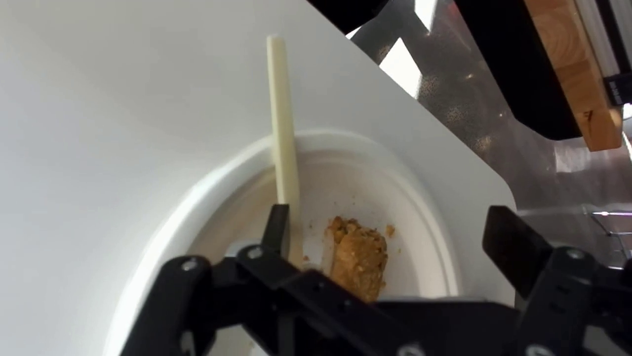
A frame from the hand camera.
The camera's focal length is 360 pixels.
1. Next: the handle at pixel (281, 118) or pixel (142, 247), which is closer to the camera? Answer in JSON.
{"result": "pixel (142, 247)"}
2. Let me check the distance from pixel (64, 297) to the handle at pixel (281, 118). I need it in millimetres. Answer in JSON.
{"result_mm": 112}
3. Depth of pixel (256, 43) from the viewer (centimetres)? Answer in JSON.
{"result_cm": 19.0}
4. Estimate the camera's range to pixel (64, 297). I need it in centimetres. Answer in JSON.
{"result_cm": 12.7}
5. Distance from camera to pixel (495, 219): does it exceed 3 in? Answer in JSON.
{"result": true}
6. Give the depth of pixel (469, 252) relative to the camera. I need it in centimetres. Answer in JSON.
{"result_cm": 29.7}
